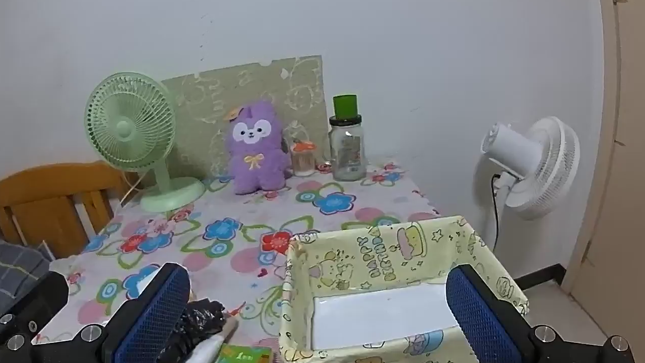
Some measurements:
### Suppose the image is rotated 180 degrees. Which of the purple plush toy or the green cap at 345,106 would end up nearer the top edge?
The purple plush toy

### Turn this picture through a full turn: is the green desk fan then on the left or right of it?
Left

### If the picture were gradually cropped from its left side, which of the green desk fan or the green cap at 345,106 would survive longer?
The green cap

